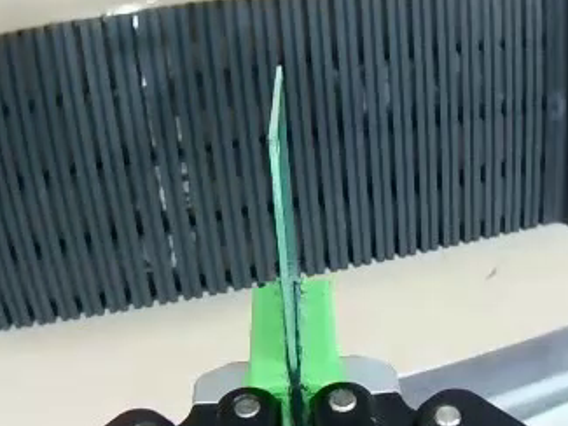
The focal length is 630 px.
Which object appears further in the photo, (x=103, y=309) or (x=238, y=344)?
(x=238, y=344)

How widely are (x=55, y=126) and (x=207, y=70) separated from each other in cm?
9.1

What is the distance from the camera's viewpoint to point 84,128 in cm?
34.0

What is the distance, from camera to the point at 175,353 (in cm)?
42.4

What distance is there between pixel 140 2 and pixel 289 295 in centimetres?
26.2

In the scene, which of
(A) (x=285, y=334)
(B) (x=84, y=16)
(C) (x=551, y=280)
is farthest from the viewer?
(C) (x=551, y=280)

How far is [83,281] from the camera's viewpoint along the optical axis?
376 millimetres

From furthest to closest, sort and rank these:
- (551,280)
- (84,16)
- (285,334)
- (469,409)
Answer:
(551,280) > (84,16) > (285,334) > (469,409)

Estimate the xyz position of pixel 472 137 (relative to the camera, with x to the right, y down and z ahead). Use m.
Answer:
(0.120, -0.048, 0.388)

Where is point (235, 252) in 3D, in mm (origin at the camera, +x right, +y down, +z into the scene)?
(-30, 24, 387)

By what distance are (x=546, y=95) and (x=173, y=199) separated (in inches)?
9.77

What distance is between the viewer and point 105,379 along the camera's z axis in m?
0.423

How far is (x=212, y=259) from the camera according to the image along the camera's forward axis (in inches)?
15.21

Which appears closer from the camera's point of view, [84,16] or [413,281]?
[84,16]

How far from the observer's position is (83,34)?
0.322 m

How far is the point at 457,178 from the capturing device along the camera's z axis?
1.298 feet

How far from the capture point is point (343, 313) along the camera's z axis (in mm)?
441

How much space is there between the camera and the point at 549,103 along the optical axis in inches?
15.39

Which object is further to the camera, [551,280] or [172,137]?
[551,280]

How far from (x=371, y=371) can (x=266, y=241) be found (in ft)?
0.888

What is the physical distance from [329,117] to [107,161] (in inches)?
5.15

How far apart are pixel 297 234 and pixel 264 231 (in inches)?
0.86

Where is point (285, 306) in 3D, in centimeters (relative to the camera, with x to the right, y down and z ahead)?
(0.0, 2.0, 13.3)
